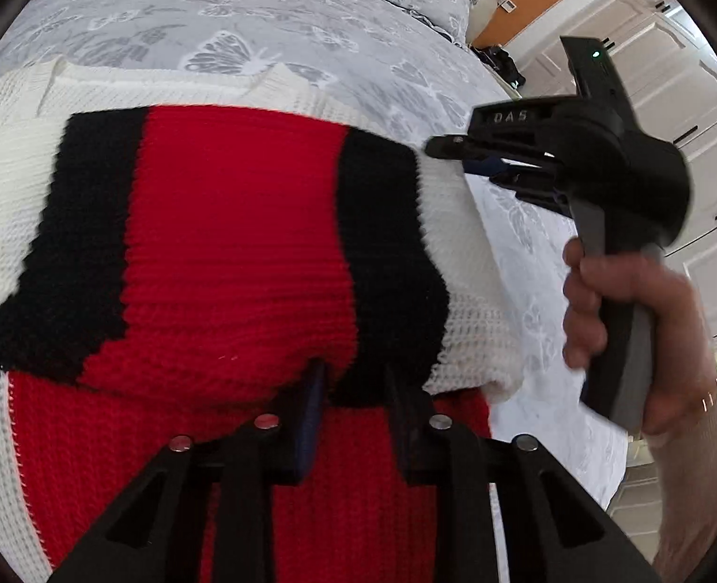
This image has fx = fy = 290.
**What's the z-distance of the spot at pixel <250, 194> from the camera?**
The camera is 11.3 centimetres from the spot at pixel <250, 194>.

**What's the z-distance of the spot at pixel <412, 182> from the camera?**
15.7 centimetres or so.

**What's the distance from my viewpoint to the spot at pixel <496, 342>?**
Close to 13.1 centimetres.

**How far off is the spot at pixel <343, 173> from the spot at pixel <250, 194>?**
My estimate is 5.1 centimetres.

